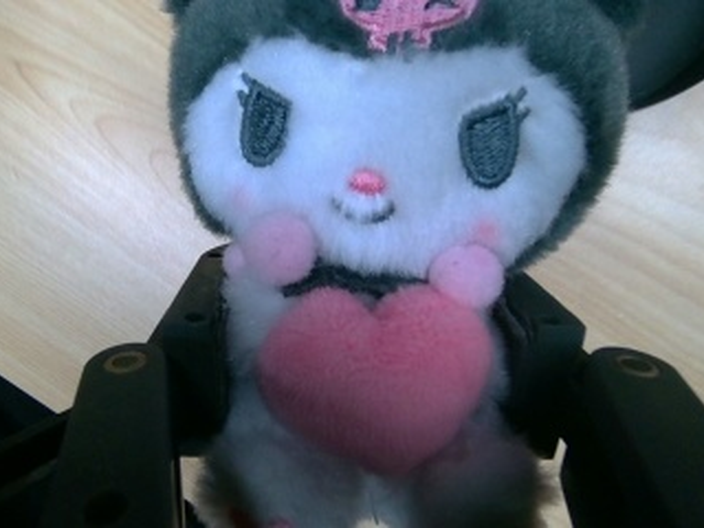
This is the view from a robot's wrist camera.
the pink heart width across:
3.1 centimetres
